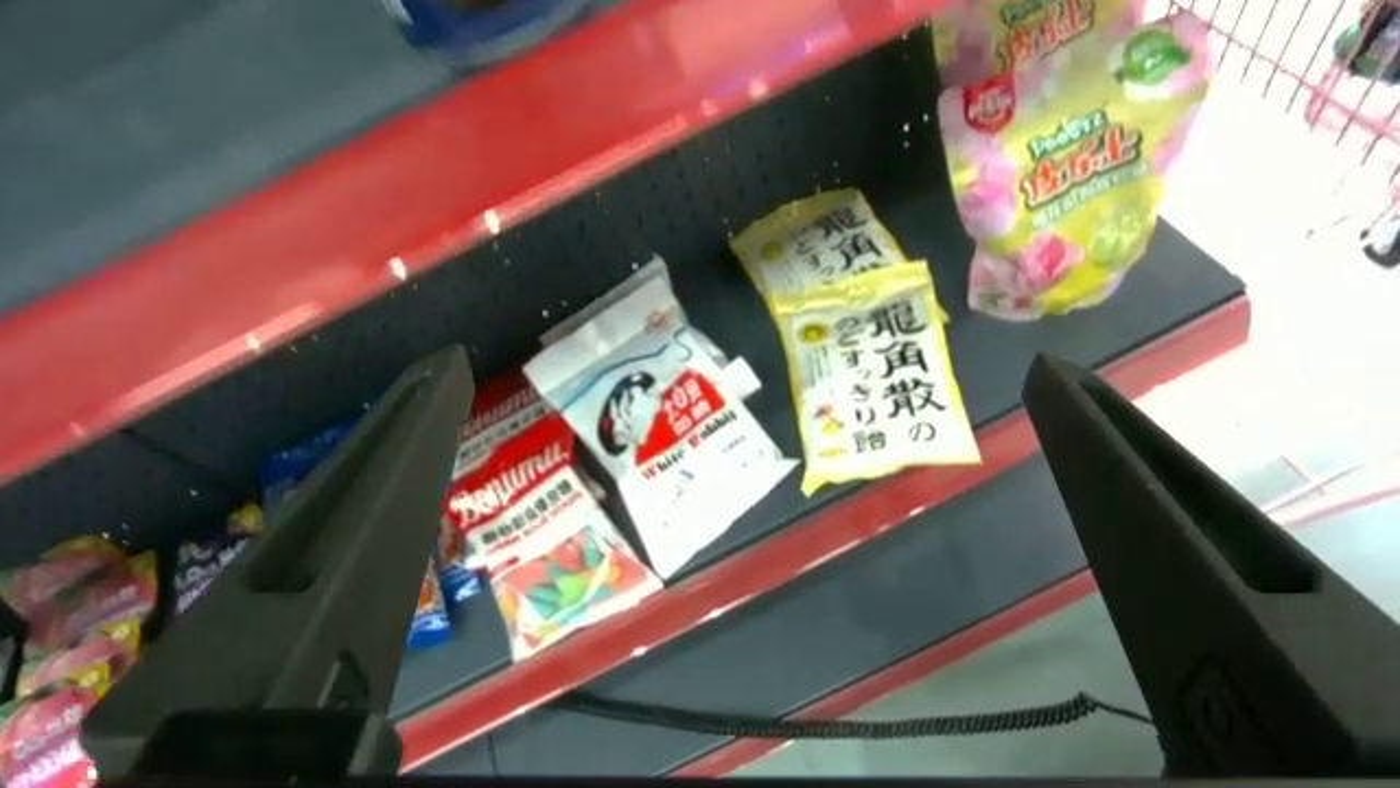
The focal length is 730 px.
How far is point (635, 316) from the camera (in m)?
0.623
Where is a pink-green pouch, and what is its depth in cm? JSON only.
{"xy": [1062, 143], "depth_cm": 48.5}
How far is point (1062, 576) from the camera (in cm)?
86.9
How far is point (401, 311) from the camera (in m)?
0.627
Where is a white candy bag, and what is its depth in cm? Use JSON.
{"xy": [657, 427], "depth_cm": 58.0}
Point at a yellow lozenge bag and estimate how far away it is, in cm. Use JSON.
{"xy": [878, 384], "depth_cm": 56.8}
